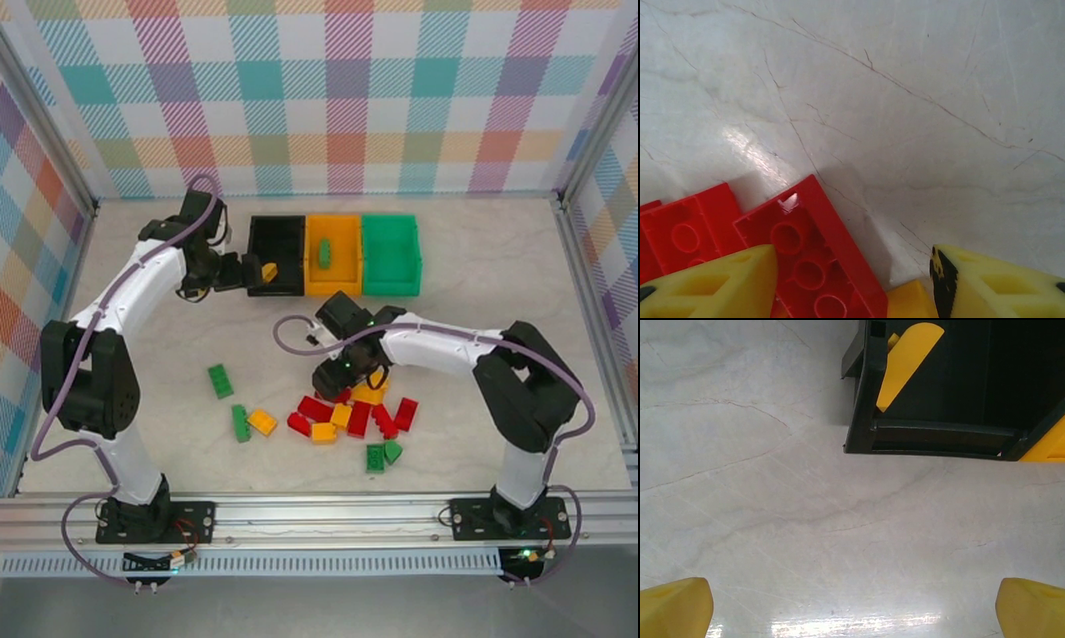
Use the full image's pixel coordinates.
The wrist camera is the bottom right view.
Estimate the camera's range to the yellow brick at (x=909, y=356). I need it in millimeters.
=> 183mm
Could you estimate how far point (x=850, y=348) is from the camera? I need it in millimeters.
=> 177mm
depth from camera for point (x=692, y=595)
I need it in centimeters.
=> 8.2cm
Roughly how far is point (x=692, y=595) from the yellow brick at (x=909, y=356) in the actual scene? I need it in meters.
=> 0.164m
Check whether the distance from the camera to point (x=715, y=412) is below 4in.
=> No
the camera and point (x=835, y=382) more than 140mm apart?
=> Yes
